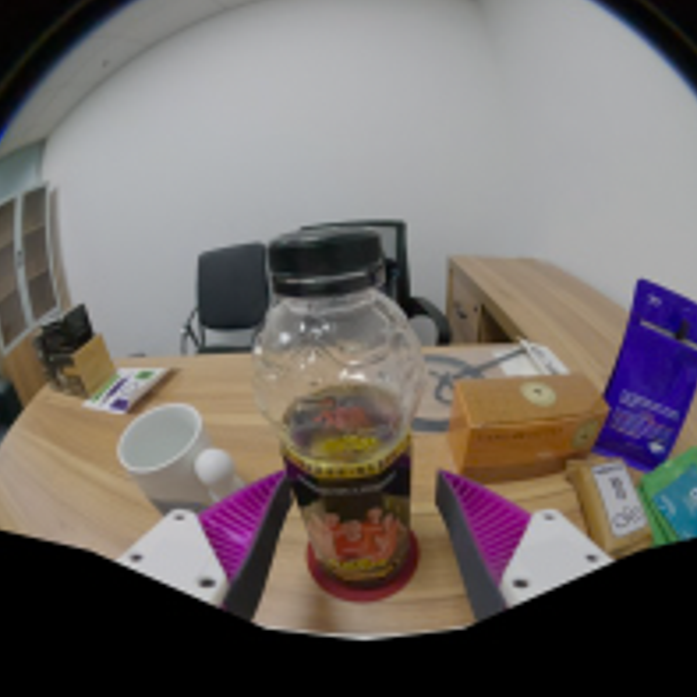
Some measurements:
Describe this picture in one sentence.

A gripper with purple fingers is positioned around a clear bottle with a black lid on a wooden desk, with a white mug, a box and several packages nearby and black chairs behind.

I need to know if the white mug at column 164, row 447 is closer than 40 centimetres to the camera. Answer yes or no.

Yes.

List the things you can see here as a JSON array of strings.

["clear bottle with a black lid", "white mug", "orange-brown box", "blue-purple pouch", "small tan package with a white label", "green packet", "red round coaster", "black chairs", "wooden desk", "wooden cabinet", "purple and white gripper fingers"]

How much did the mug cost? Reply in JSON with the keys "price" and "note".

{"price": null, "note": "The photo doesn't show what the mug cost, so I can't tell."}

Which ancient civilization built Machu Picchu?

The Inca

What distance separates the tan box-like package at column 528, row 415 from the camera? No need to be exact. Don't use digits.

Twenty-two centimetres.

